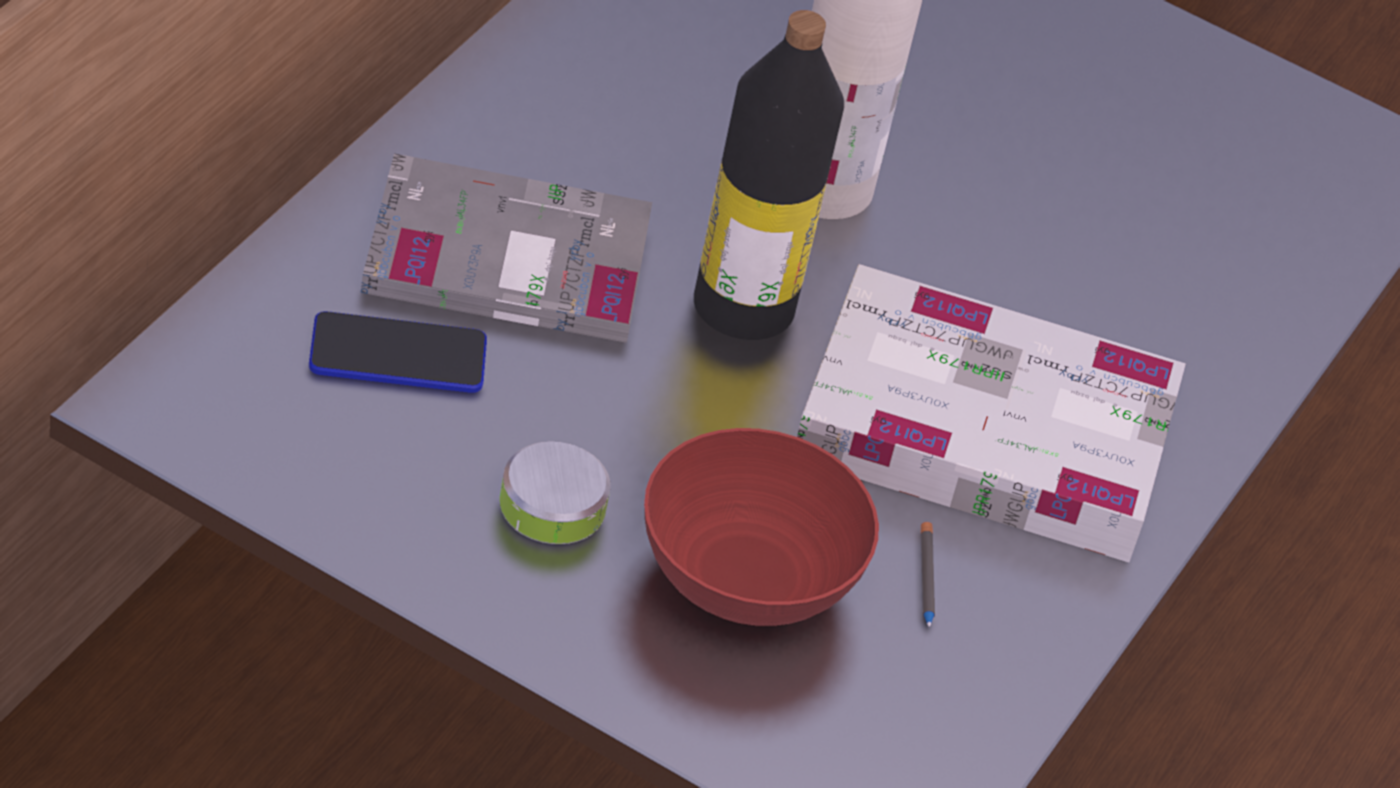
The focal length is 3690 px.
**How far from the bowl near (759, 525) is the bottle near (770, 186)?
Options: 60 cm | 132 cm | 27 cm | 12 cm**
27 cm

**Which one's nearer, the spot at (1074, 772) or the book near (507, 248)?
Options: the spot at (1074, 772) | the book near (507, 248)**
the book near (507, 248)

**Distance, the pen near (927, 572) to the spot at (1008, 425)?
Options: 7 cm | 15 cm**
15 cm

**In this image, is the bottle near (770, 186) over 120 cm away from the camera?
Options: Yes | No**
Yes

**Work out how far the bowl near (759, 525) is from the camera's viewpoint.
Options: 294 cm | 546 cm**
294 cm

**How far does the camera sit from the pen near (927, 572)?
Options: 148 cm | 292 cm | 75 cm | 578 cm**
292 cm

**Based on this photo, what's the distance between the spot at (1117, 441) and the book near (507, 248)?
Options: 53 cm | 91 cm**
53 cm

